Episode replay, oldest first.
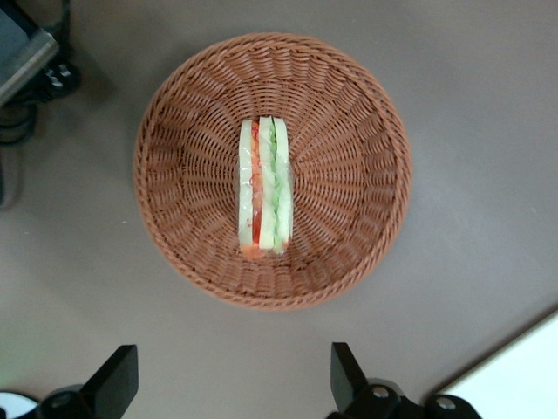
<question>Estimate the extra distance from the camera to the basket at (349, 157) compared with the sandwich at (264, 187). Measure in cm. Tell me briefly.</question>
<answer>Estimated 6.6 cm.</answer>
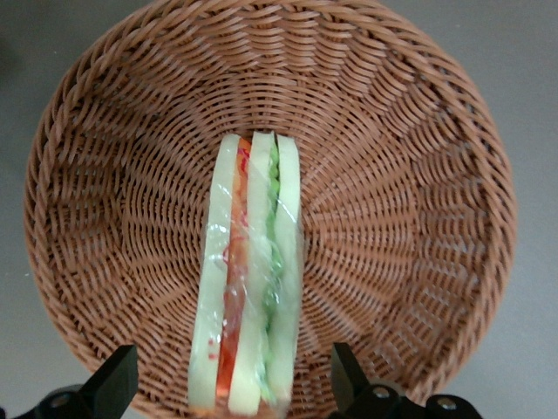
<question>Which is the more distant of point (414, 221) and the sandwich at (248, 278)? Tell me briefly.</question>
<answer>Looks like point (414, 221).</answer>
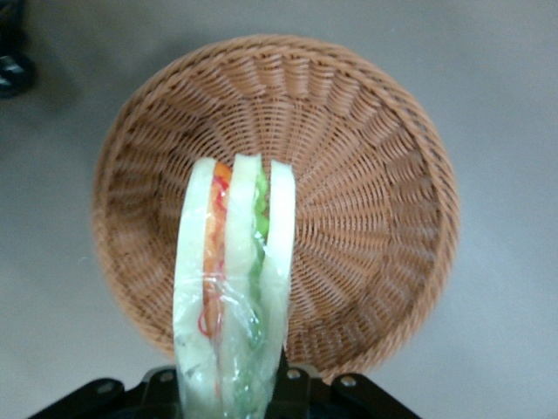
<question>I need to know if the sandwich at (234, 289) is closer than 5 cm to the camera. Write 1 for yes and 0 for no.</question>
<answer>0</answer>
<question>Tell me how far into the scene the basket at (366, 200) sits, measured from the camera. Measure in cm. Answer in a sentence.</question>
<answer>The basket at (366, 200) sits about 29.7 cm away.</answer>
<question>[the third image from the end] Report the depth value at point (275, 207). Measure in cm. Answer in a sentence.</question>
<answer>It's 30.7 cm away.</answer>
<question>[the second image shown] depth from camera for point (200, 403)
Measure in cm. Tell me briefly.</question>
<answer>About 13.8 cm.</answer>
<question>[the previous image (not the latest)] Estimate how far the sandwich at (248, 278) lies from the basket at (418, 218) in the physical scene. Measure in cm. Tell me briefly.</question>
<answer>About 13.5 cm apart.</answer>
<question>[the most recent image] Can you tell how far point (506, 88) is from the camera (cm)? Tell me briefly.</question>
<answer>Roughly 28.8 cm from the viewpoint.</answer>
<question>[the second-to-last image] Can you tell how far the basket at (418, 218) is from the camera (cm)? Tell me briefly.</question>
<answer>Roughly 23.4 cm from the viewpoint.</answer>
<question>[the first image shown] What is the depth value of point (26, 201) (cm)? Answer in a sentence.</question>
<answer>The depth is 43.1 cm.</answer>
